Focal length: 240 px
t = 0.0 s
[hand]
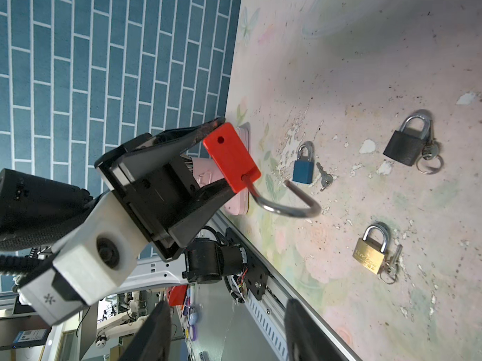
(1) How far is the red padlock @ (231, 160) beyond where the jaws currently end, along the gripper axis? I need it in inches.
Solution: 2.9 inches.
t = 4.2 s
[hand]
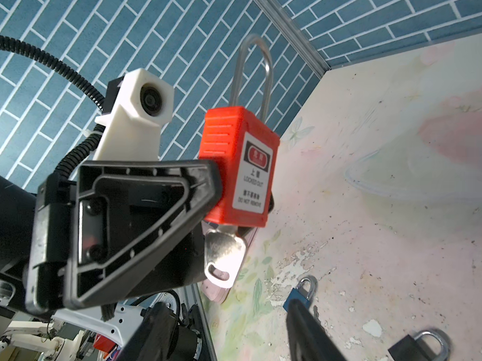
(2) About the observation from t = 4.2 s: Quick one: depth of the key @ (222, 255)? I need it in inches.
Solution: 5.1 inches.
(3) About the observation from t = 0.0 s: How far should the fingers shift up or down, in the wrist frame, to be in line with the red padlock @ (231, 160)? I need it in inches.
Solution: Up by 1.2 inches.
